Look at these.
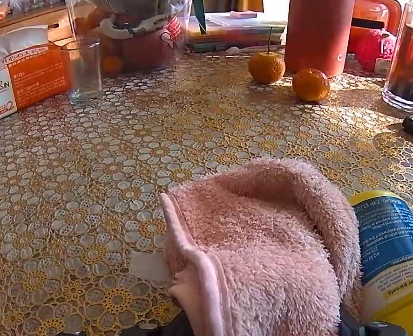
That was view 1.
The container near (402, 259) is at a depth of 140 millimetres.
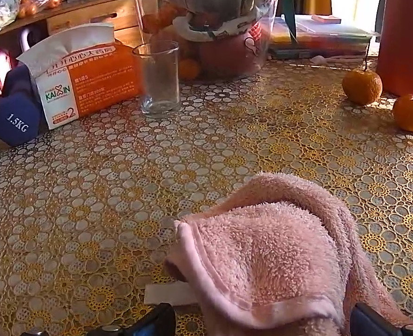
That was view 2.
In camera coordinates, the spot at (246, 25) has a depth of 439 millimetres.
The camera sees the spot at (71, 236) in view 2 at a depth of 259 millimetres.
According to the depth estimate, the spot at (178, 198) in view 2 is 286 millimetres from the camera.
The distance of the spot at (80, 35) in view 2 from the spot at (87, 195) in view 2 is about 215 millimetres.
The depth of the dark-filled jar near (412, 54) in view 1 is 402 millimetres.
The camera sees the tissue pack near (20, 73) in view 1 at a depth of 414 millimetres.
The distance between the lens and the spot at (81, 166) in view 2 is 335 millimetres.
